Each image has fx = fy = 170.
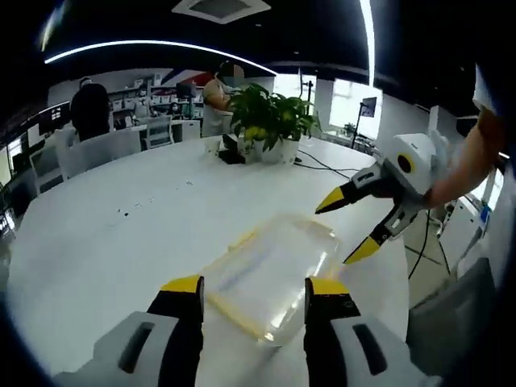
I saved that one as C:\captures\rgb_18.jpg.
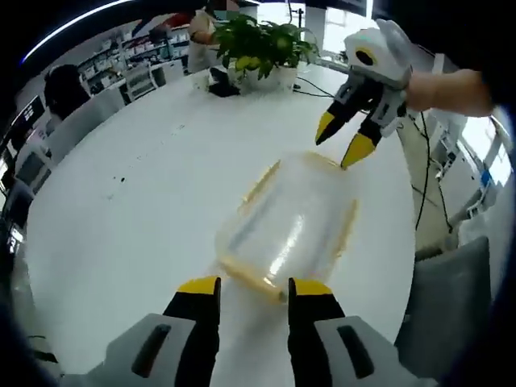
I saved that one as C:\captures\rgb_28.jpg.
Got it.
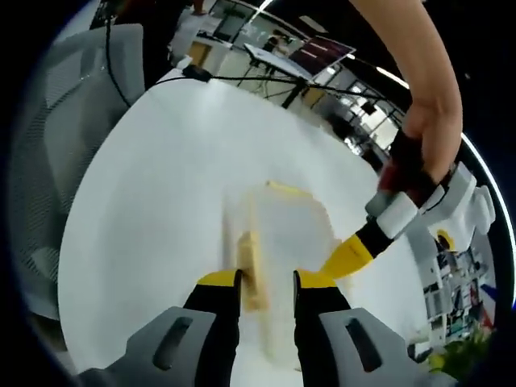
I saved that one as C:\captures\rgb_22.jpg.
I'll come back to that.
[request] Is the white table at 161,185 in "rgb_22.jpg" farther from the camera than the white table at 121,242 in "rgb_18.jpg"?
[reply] No.
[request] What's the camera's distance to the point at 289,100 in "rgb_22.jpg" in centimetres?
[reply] 79.5 centimeters.
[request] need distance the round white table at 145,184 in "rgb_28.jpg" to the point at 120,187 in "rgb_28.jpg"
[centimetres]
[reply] 6.9 centimeters.
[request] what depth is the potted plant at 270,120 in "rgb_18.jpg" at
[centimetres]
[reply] 58.3 centimeters.
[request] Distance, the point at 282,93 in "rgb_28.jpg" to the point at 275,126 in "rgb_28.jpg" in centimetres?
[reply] 26.6 centimeters.
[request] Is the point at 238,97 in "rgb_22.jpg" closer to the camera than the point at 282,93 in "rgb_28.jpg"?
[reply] Yes.
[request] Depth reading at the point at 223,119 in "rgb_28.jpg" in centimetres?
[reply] 40.9 centimeters.
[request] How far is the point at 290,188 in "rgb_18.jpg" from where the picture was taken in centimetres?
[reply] 49.7 centimeters.
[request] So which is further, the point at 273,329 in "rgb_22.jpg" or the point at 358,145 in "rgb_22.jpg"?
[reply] The point at 358,145 in "rgb_22.jpg".
